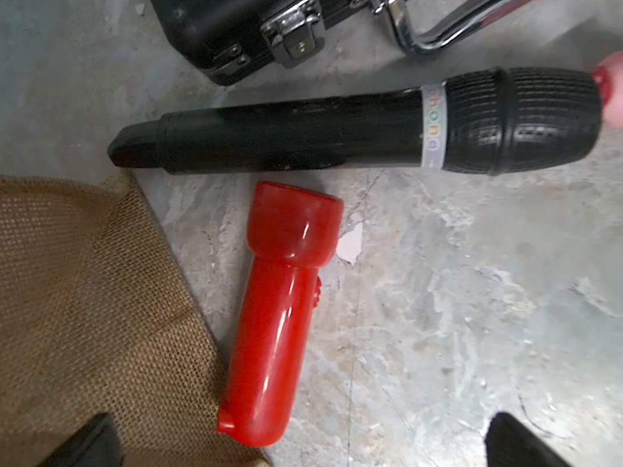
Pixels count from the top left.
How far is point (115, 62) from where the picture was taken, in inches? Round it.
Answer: 9 in
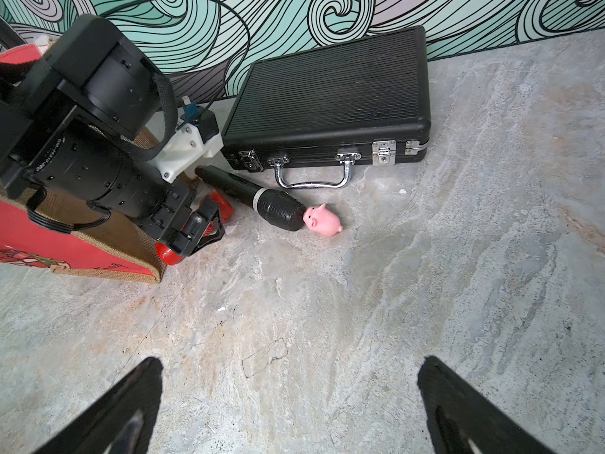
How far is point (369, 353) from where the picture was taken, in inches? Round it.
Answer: 11 in
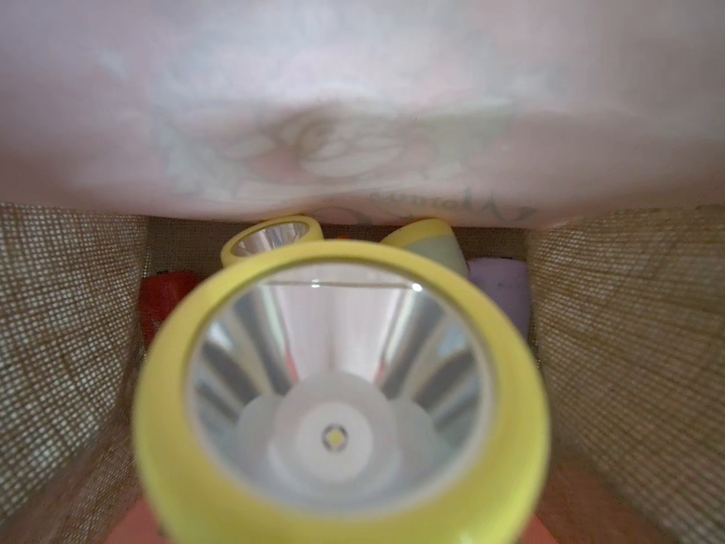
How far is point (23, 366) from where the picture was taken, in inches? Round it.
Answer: 4 in
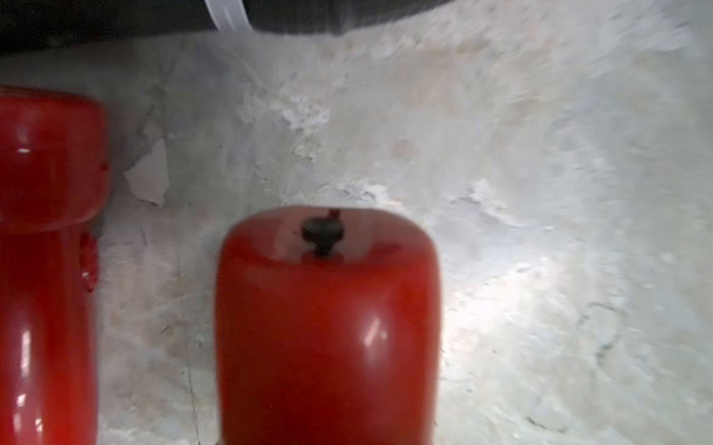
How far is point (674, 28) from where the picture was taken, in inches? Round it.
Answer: 6 in
